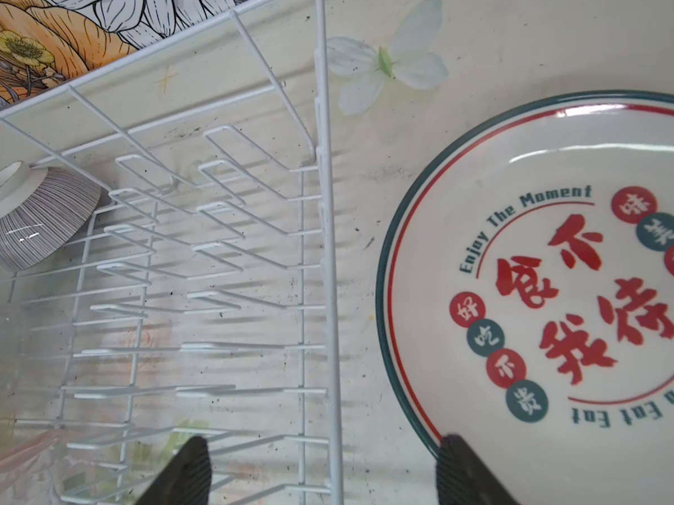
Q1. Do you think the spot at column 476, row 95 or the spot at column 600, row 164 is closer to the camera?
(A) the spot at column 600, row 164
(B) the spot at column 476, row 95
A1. A

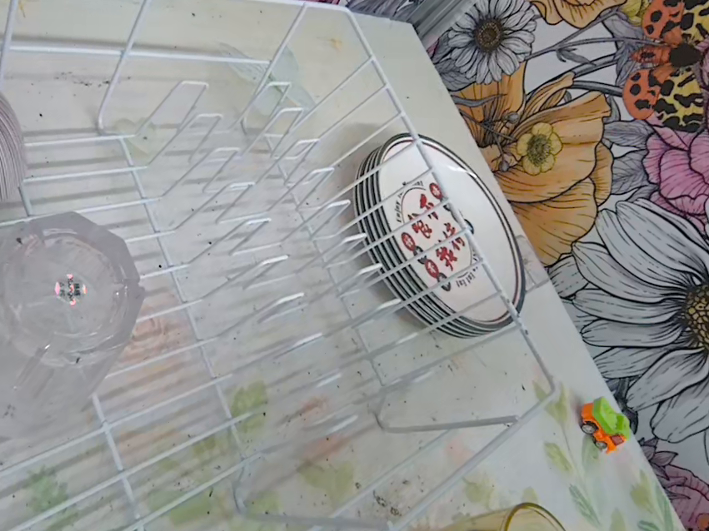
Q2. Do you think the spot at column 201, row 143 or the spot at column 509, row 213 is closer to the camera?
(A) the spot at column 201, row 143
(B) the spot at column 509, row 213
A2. A

